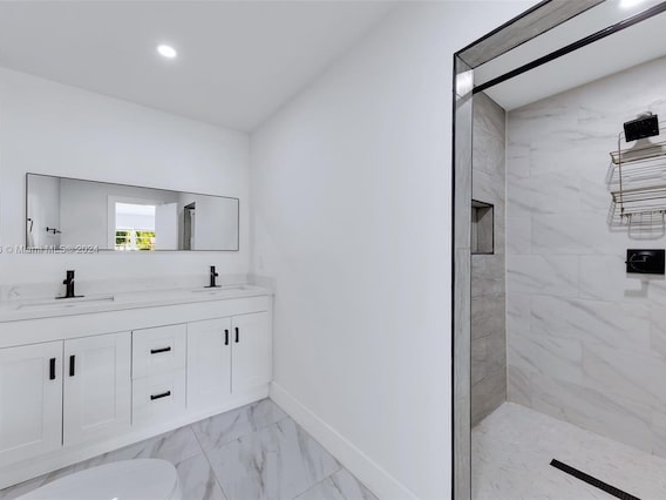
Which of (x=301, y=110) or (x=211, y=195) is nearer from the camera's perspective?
(x=301, y=110)

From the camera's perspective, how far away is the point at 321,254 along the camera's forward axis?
2.07m

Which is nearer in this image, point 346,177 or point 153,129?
point 346,177

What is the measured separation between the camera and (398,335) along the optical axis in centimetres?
156

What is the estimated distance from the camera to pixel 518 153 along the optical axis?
2.59 metres

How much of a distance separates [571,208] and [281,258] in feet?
7.49

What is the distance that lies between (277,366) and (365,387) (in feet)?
3.59

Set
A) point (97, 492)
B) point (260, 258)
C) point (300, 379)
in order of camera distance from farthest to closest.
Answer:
point (260, 258)
point (300, 379)
point (97, 492)

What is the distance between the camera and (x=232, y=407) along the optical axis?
2.42 meters

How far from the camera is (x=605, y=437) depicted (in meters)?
2.13

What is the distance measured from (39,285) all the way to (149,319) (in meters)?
0.85

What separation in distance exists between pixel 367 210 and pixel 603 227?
178cm

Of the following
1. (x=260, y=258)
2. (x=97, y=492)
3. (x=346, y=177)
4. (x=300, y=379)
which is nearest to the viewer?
(x=97, y=492)

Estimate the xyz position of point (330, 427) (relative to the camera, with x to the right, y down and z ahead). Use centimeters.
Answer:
(-2, 117, 197)

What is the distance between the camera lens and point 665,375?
193cm

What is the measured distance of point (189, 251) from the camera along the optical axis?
2742mm

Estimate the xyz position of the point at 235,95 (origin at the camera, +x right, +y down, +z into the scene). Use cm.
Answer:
(-78, -122, 235)

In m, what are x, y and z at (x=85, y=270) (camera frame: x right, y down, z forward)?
(-1.91, 0.16, 2.25)

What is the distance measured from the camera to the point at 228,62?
1.96 meters

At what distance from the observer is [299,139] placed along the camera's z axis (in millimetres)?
2304

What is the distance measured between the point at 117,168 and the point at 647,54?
12.5 feet

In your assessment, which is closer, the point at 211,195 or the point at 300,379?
the point at 300,379

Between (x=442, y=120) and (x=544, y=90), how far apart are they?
5.28ft
